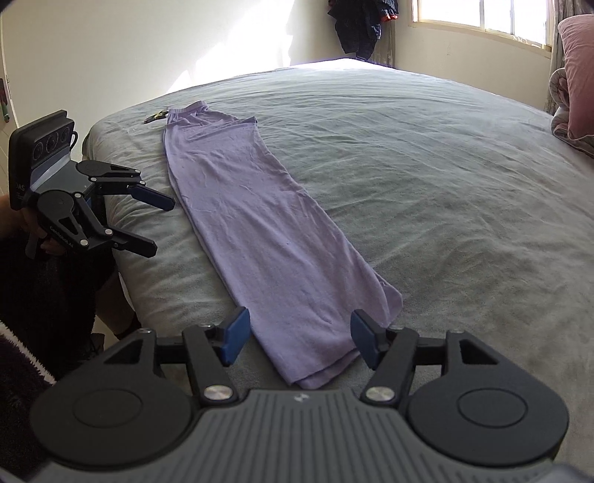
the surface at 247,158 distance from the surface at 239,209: 13.3 cm.
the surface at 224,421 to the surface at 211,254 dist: 19.5 cm.
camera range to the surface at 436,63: 193.4 cm.
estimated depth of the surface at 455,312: 16.7 cm.
